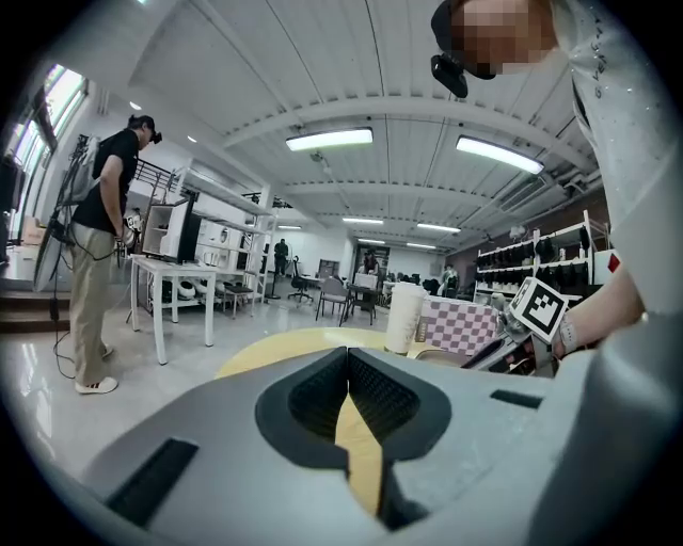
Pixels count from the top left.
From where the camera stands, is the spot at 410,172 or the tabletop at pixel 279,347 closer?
the tabletop at pixel 279,347
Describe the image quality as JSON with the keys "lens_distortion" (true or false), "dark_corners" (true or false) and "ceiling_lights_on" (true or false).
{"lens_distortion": true, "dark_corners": true, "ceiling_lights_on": true}
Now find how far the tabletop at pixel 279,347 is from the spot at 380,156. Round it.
2.9 m
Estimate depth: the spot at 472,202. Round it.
2.6 m
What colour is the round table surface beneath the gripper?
Yellow
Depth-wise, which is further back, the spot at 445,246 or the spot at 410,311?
the spot at 445,246
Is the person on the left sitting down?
No, they are standing.
